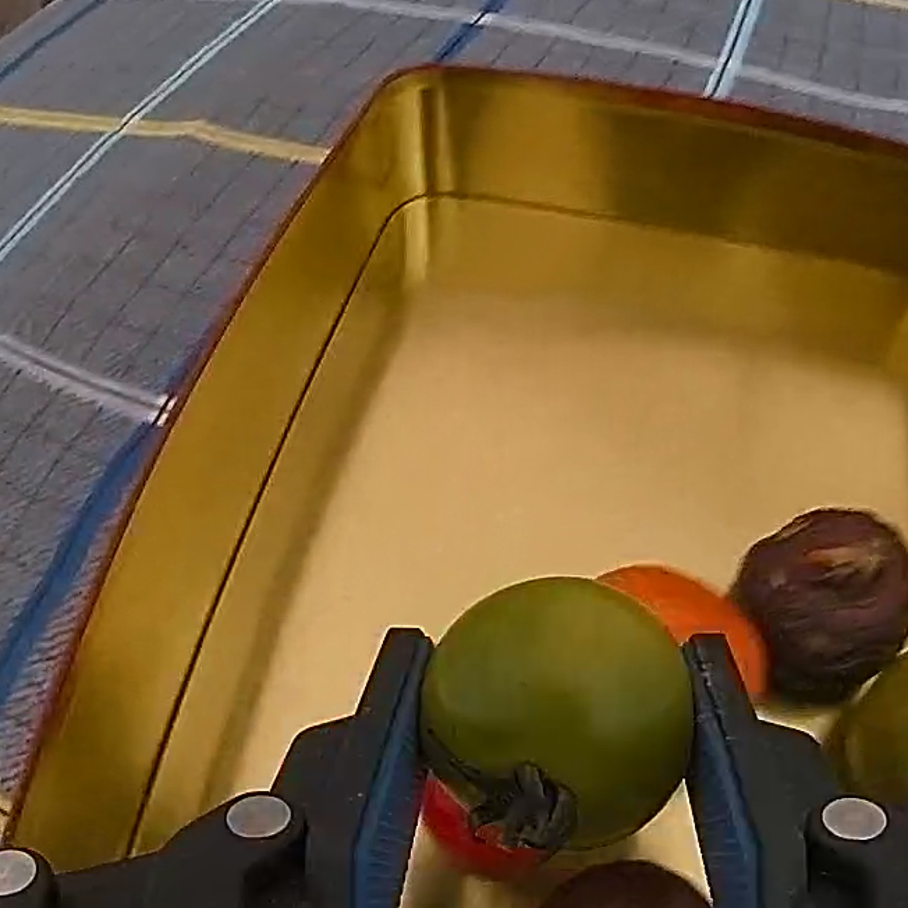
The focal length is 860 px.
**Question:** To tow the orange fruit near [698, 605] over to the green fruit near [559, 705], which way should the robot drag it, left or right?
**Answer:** left

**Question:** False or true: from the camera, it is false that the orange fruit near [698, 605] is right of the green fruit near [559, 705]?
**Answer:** false

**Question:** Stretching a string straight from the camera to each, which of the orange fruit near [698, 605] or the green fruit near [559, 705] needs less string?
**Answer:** the green fruit

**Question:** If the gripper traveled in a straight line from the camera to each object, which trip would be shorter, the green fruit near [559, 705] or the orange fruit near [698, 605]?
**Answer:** the green fruit

